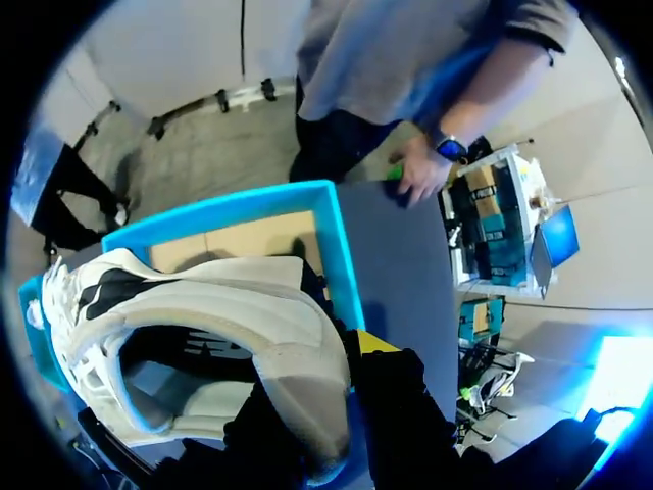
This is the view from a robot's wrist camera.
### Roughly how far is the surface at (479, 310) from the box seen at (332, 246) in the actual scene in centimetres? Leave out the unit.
167.6

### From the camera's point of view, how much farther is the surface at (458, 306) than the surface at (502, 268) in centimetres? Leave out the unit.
45.7

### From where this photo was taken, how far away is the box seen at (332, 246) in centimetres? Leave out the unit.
31.8

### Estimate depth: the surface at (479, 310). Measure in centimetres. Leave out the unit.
144.3

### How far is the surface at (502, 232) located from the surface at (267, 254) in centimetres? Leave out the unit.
121.0

